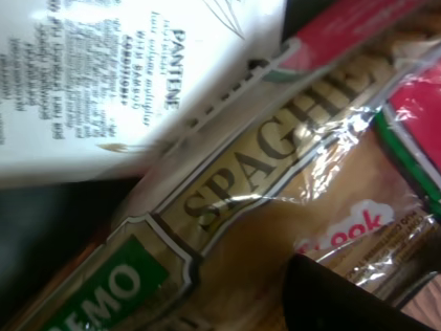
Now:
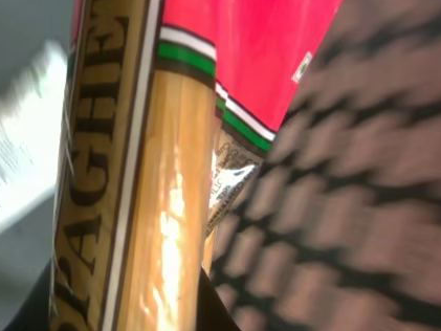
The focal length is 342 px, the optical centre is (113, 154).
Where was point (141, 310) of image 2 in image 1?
moved
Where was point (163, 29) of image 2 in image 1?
moved
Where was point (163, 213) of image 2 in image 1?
moved
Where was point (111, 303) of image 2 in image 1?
moved
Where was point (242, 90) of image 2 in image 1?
moved
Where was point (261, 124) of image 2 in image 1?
moved
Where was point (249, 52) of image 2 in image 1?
moved
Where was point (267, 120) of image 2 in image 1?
moved
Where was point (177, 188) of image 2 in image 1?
moved
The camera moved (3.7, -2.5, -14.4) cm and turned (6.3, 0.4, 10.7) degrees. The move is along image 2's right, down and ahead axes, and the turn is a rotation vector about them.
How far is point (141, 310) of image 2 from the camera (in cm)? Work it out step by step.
In image 1: it moved, so can't triangulate
Depth ≈ 5.1 cm
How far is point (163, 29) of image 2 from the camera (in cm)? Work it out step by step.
In image 1: it moved, so can't triangulate
Depth ≈ 5.0 cm
